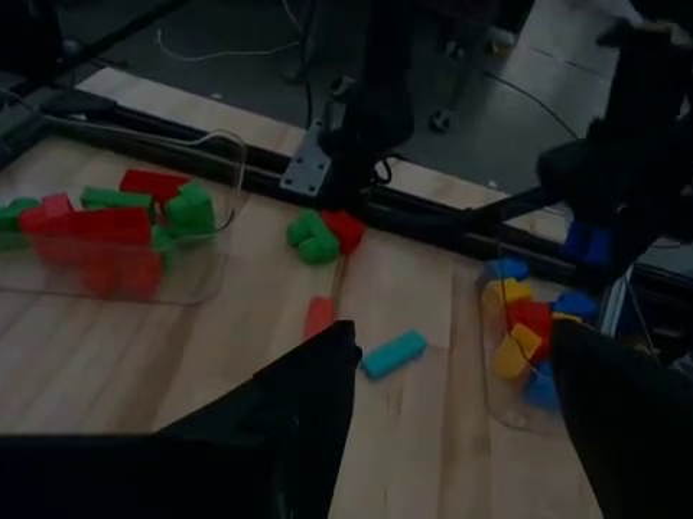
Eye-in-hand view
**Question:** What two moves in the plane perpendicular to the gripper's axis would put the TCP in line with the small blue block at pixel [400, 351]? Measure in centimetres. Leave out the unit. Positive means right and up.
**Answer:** (-2.9, -19.5)

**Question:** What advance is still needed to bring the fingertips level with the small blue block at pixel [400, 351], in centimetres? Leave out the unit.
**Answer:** 32.8

